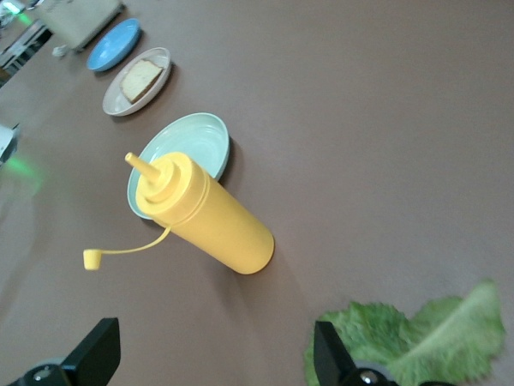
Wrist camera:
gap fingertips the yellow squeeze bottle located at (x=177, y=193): 12.7 cm.
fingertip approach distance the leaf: 7.9 cm.
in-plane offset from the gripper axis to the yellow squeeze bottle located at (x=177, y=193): Left by 3.9 cm, then up by 5.9 cm.
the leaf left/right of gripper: Right.
